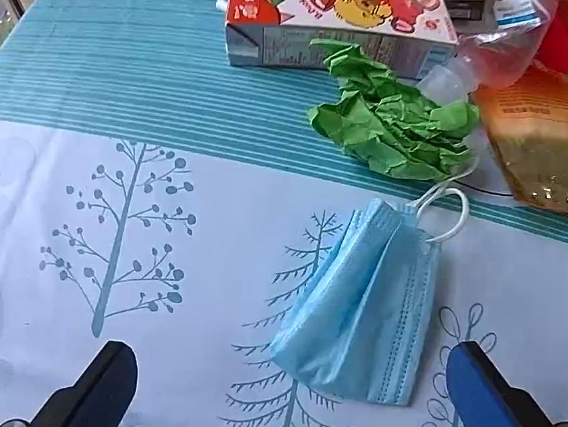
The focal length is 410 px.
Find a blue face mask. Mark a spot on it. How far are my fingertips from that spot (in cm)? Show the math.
Where the fingertips would meet: at (286, 341), depth ≈ 13.1 cm
Blue face mask: at (360, 311), depth ≈ 16.9 cm
Ahead = object depth - fingertip depth = 16.9 - 13.1 = 3.8 cm
Right of the fingertips ≈ 3.1 cm
Down from the fingertips ≈ -0.2 cm
Total distance = √(ahead² + right² + down²) = √(3.8² + 3.1² + (-0.2)²) = 4.9 cm
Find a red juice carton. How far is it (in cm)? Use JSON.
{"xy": [330, 24], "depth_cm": 20.5}
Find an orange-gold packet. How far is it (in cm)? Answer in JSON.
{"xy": [543, 144], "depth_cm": 21.0}
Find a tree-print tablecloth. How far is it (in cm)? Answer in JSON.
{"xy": [77, 211], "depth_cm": 20.1}
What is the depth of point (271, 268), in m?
0.198
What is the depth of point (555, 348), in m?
0.193
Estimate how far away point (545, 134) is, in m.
0.211
